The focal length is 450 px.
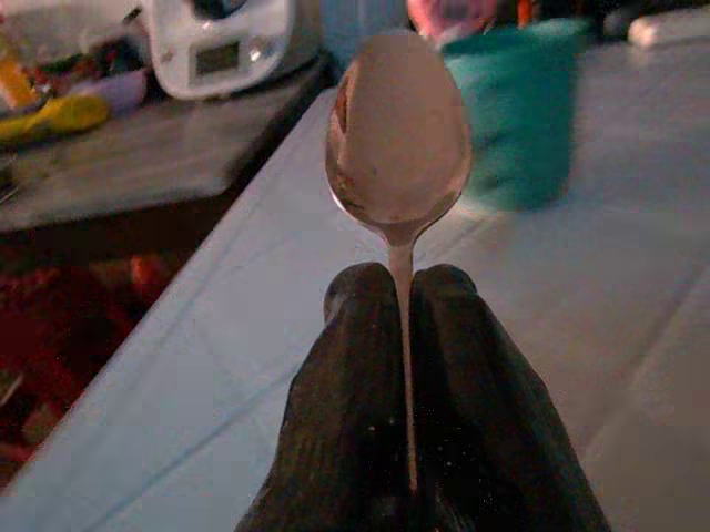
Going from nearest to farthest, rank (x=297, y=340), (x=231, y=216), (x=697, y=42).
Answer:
(x=297, y=340) → (x=231, y=216) → (x=697, y=42)

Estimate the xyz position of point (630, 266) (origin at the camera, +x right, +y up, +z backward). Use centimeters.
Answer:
(11.9, -0.4, -19.1)

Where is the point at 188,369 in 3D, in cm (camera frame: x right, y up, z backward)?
(-7.6, -5.1, -20.5)

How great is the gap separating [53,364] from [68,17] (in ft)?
2.512

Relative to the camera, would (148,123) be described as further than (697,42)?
Yes

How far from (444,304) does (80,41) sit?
49.65 inches

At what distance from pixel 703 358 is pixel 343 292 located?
0.135 m

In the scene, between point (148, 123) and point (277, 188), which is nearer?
point (277, 188)

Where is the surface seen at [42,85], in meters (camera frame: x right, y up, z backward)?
(-0.668, 0.371, -0.964)

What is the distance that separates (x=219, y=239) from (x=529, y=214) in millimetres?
205

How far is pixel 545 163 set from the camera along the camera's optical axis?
20.8 cm

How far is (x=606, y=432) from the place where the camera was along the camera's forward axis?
0.438ft

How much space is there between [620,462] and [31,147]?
1.023 meters

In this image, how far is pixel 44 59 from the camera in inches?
41.44

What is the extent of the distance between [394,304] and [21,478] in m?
0.184

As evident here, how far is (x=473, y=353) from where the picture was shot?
0.214 ft

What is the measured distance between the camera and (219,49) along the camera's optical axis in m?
0.767

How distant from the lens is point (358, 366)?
0.063 m

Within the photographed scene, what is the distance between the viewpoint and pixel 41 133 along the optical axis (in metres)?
0.832

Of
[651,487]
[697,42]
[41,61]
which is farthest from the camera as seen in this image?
[41,61]

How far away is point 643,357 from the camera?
152 millimetres

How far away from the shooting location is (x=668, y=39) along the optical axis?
455 millimetres

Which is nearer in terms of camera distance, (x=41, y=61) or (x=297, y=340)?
(x=297, y=340)
